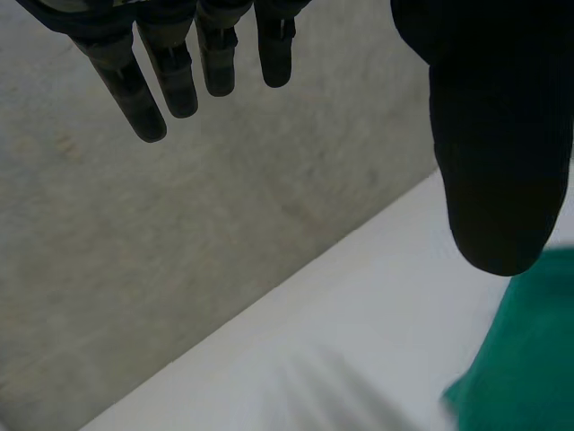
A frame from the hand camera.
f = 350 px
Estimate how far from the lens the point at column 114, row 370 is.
Looks like 60.7 cm.
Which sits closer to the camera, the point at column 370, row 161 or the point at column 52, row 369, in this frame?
Looks like the point at column 52, row 369.
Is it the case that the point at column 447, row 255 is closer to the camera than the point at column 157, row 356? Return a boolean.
true
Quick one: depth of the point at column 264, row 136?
Its depth is about 67.6 cm.
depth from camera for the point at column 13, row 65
Depth: 55.8 cm.
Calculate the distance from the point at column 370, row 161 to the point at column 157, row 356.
Approximately 56.0 cm.
